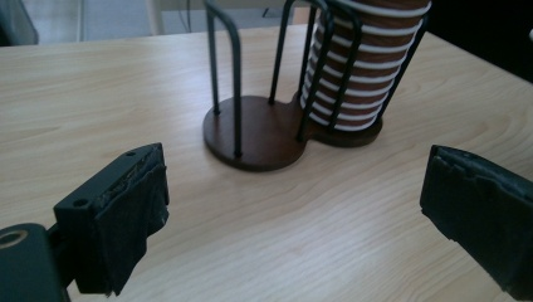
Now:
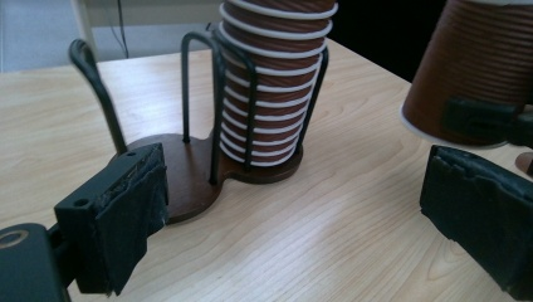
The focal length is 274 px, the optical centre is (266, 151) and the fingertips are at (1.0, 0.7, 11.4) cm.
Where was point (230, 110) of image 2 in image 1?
[324, 71]
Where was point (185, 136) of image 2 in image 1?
[270, 99]
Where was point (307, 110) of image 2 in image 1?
[395, 77]
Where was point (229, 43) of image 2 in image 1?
[337, 2]
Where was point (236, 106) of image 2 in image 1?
[332, 67]
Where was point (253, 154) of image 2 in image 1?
[339, 116]
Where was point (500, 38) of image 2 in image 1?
out of view
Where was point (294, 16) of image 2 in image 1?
out of view
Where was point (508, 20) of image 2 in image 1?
out of view
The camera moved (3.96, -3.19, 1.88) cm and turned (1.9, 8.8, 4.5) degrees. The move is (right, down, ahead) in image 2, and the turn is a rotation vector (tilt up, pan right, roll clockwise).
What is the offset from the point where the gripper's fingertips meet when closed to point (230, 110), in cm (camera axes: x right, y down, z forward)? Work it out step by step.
Match in image 1: (324, 71)
Lens distortion: small
Without the rotation = (324, 71) rotated by (-1.9, -8.8, -4.5) degrees = (275, 80)
Disparity in x = 275 − 230 = 45 px
Pixels from centre = 275 − 266 = 9 px
Depth = (focal length × move right − pixels from centre × move ahead) ÷ disparity = (274 × 3.96 − 9 × 1.88) ÷ 45 = (1085.04 − 16.92) ÷ 45 = 1068.12 ÷ 45 = 23.7 cm
Right of the camera = (x − centre x) × depth ÷ focal length = (230 − 266) × 23.7 ÷ 274 = -3.1 cm
Down from the camera = (y − centre y) × depth ÷ focal length = (110 − 151) × 23.7 ÷ 274 = -3.5 cm
Offset = (right, down, depth) − fingertips = (-3.1, -3.5, 23.7) − (1.0, 0.7, 11.4) = (-4.1, -4.2, 12.3) cm
If I closed now, would that point be between the fingertips? no
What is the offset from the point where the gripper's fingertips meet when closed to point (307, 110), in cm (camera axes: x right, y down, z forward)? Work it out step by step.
Match in image 1: (395, 77)
Lens distortion: small
Without the rotation = (395, 77) rotated by (-1.9, -8.8, -4.5) degrees = (341, 83)
Disparity in x = 341 − 307 = 34 px
Pixels from centre = 341 − 266 = 75 px
Depth = (focal length × move right − pixels from centre × move ahead) ÷ disparity = (274 × 3.96 − 75 × 1.88) ÷ 34 = (1085.04 − 141) ÷ 34 = 944.04 ÷ 34 = 27.8 cm
Right of the camera = (x − centre x) × depth ÷ focal length = (307 − 266) × 27.8 ÷ 274 = 4.2 cm
Down from the camera = (y − centre y) × depth ÷ focal length = (110 − 151) × 27.8 ÷ 274 = -4.2 cm
Offset = (right, down, depth) − fingertips = (4.2, -4.2, 27.8) − (1.0, 0.7, 11.4) = (3.2, -4.9, 16.4) cm
If I closed now, would that point be between the fingertips? no
